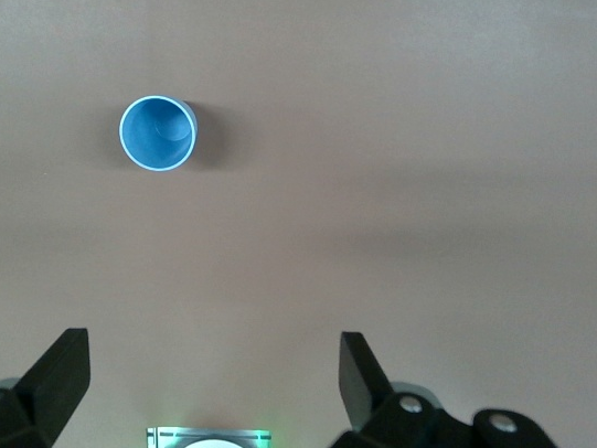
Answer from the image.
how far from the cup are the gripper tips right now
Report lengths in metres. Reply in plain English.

Measured from the fingertips, the cup is 0.414 metres away.

